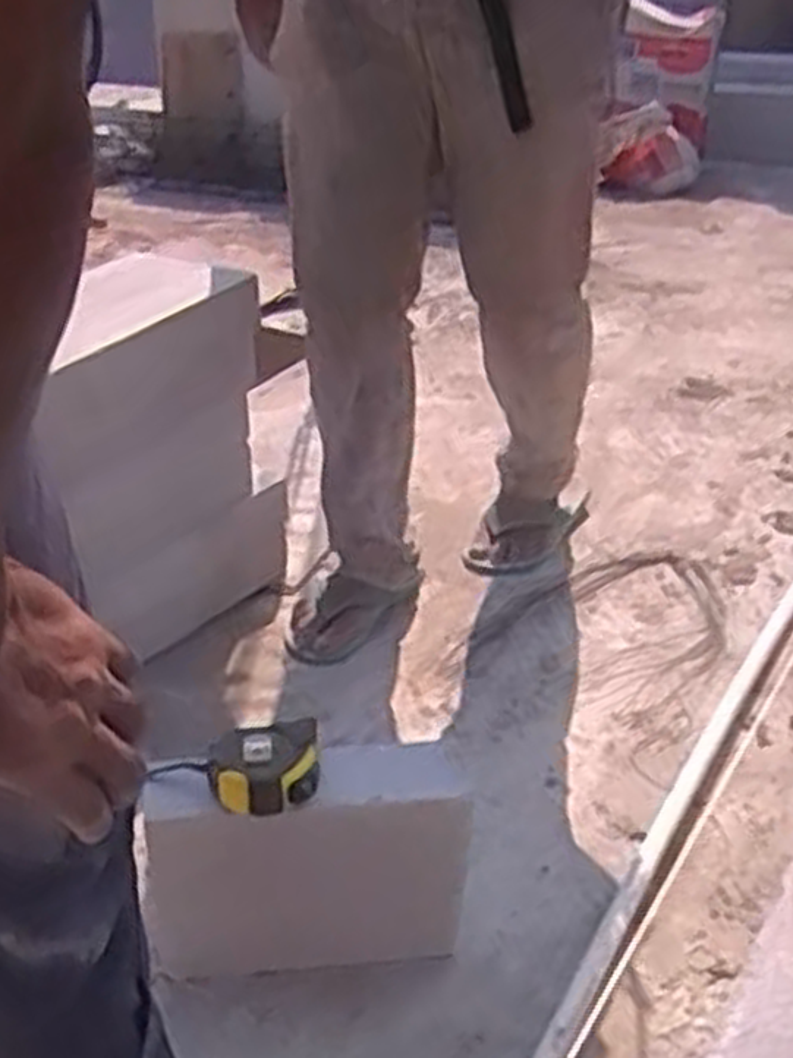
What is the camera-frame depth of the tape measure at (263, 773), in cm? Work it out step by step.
Edge pixels: (207, 766), (319, 766)
Actual size across the view ≈ 9.3 cm
Size in pixels = 319 − 207 = 112 px
Focal length ≈ 1170 px
Depth = focal length × actual size / size in pixels = 1170 × 9.3 / 112 = 97.2 cm
